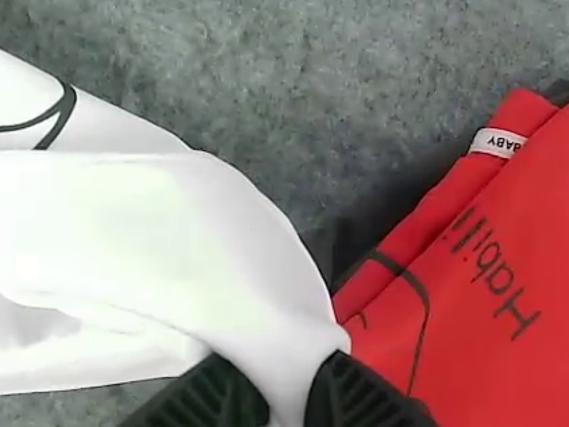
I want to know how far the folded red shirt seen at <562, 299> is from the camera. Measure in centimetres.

24 cm

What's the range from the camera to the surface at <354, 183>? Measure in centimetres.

26 cm

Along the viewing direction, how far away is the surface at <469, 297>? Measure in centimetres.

23 cm

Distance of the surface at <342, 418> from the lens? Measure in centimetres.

10 cm

